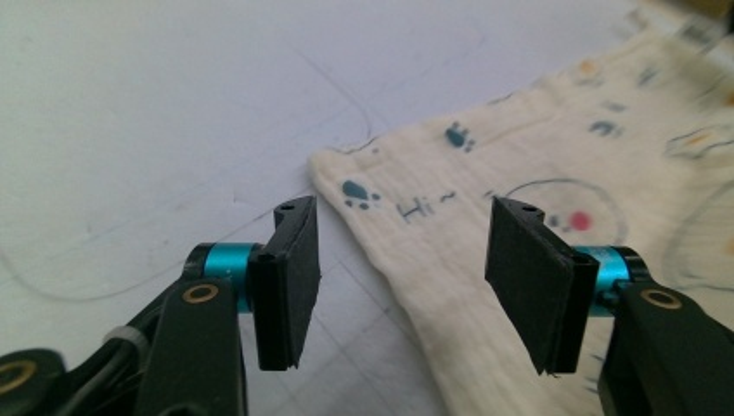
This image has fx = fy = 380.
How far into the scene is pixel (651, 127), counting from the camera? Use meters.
0.221 m

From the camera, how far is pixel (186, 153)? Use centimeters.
14.9 cm

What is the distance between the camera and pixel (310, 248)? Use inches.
3.6 in

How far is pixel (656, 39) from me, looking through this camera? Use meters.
0.292 m

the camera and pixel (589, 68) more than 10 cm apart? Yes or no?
Yes

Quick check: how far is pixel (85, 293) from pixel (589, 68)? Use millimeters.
293 mm

